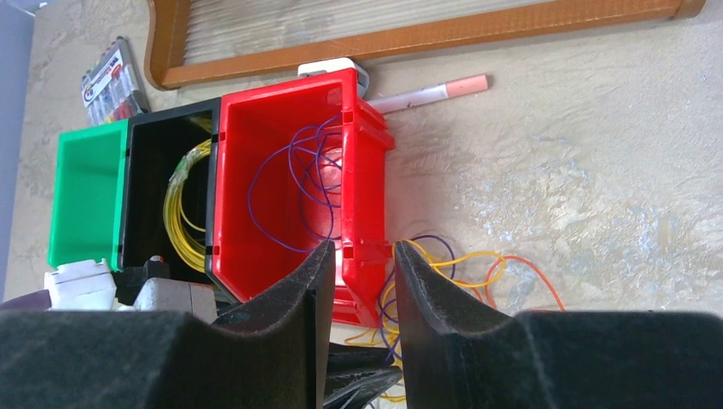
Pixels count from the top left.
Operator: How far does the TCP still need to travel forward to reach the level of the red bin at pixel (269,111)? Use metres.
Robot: Around 0.165 m to go.
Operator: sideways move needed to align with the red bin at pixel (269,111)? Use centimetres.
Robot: It's 7.7 cm to the left.
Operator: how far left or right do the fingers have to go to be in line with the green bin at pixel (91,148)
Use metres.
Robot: Roughly 0.302 m to the left.
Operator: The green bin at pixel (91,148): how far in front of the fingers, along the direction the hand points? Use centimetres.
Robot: The green bin at pixel (91,148) is 22.2 cm ahead.
